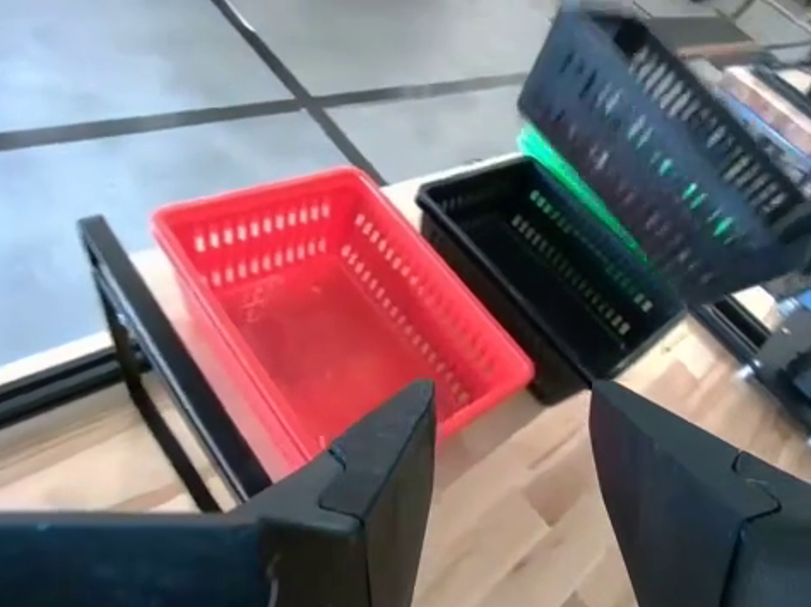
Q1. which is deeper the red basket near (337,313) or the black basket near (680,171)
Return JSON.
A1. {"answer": "red basket"}

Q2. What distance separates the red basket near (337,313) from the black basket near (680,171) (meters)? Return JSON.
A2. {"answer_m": 0.198}

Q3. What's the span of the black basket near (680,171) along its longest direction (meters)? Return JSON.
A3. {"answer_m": 0.163}

